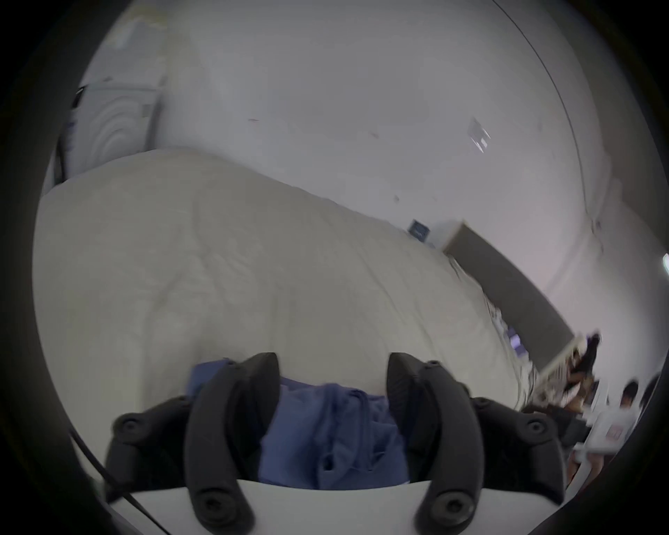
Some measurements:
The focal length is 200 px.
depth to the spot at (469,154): 107.4cm.
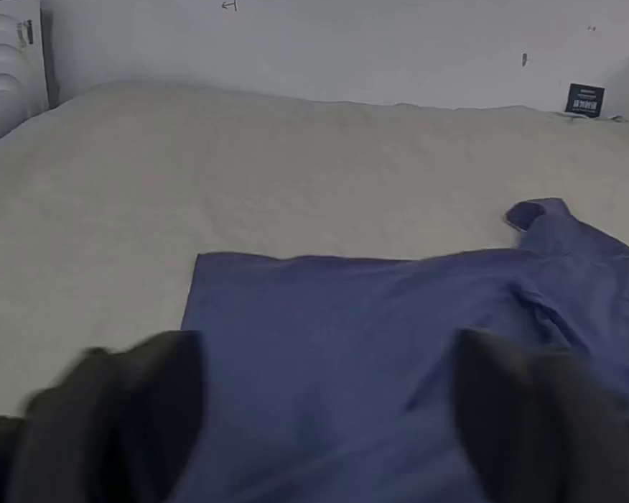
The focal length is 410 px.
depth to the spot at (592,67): 115.3cm.
